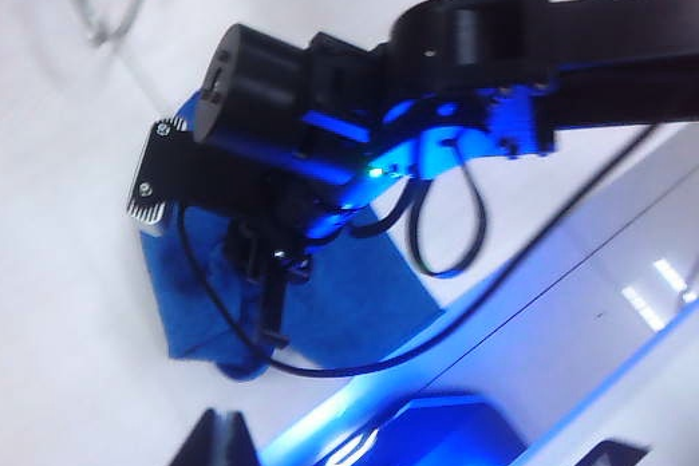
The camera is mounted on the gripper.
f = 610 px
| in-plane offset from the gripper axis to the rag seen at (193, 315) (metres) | 0.053 to the left, then 0.204 down |
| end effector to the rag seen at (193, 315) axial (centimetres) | 25.1 |
